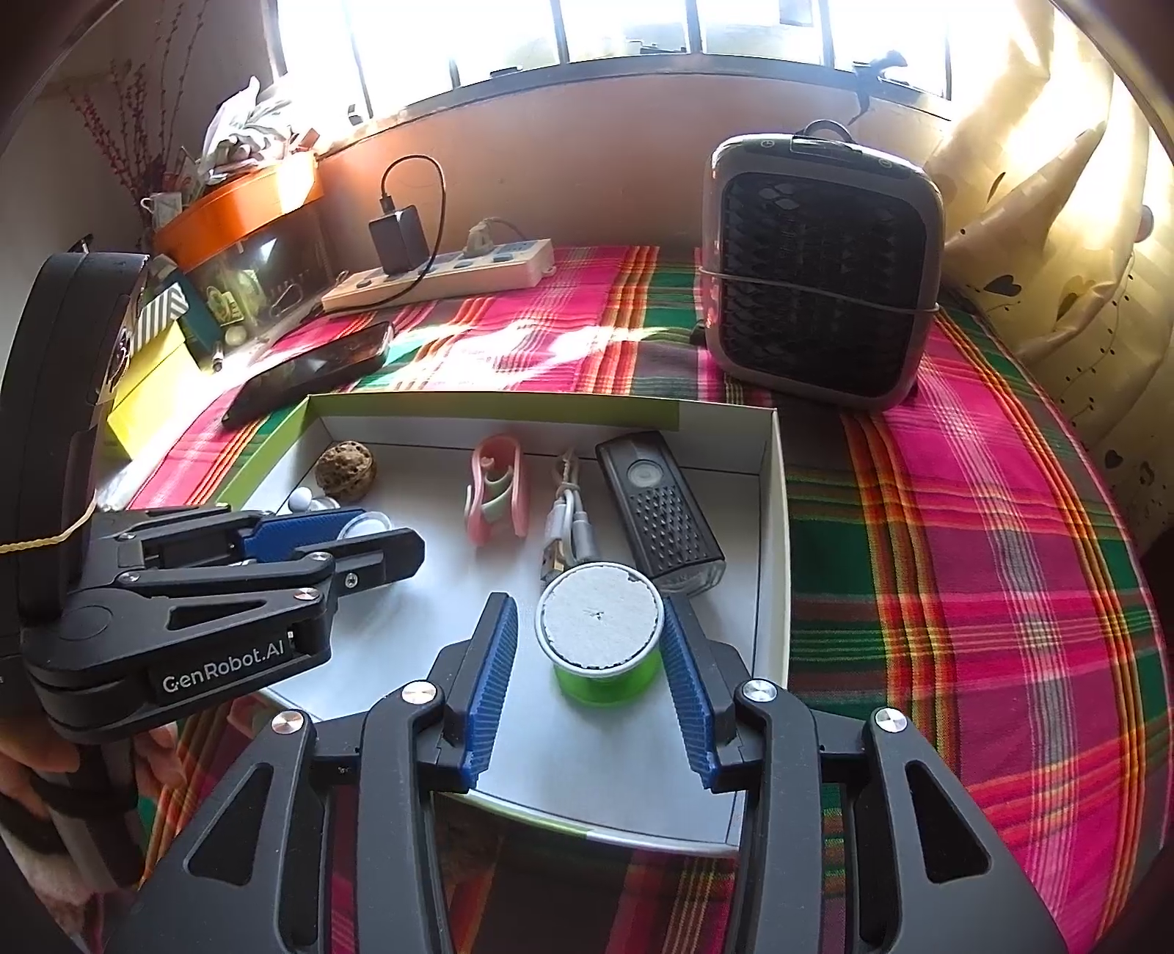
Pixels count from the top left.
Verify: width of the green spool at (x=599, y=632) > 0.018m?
yes
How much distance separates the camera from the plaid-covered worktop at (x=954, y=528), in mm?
about 148mm
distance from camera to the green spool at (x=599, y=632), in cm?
about 11cm
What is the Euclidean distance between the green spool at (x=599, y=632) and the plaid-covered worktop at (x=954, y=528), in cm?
about 16cm
